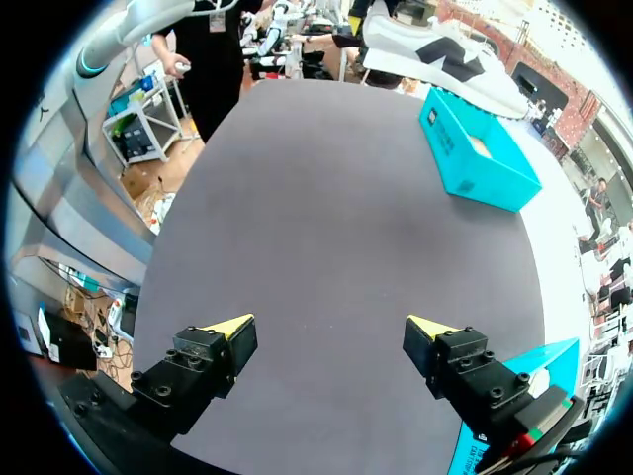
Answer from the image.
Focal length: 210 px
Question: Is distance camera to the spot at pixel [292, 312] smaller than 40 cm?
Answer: yep

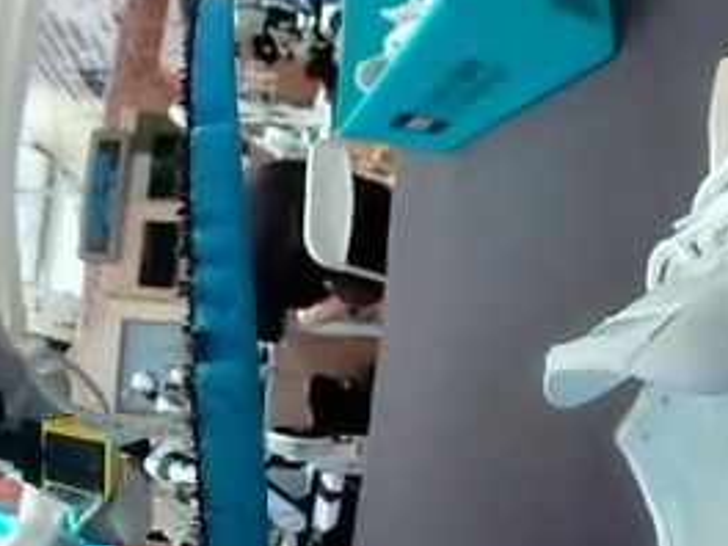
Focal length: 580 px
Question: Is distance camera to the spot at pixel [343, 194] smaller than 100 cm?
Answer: nope

